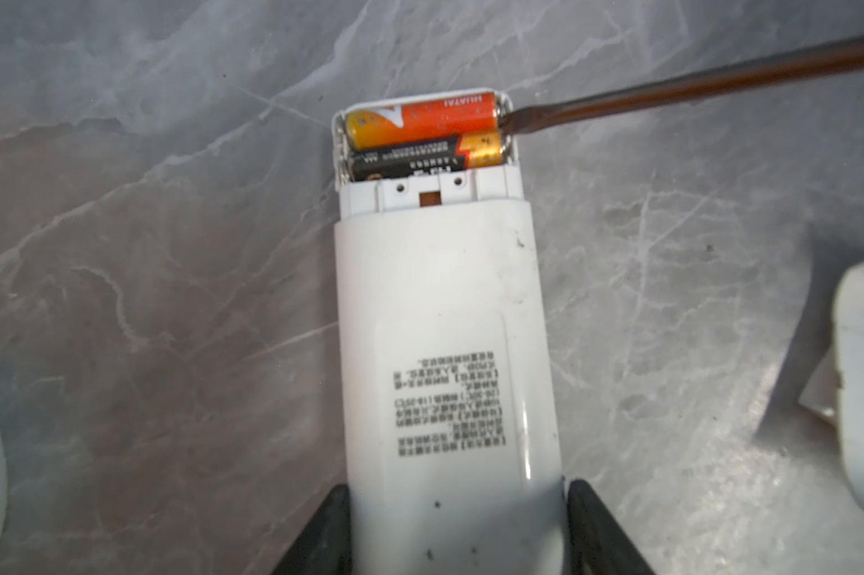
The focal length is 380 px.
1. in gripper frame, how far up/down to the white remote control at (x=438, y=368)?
1.2 in up
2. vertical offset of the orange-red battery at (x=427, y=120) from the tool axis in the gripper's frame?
3.2 in up
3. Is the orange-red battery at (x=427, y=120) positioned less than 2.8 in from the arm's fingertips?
nope
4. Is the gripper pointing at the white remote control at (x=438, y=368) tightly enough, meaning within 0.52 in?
nope
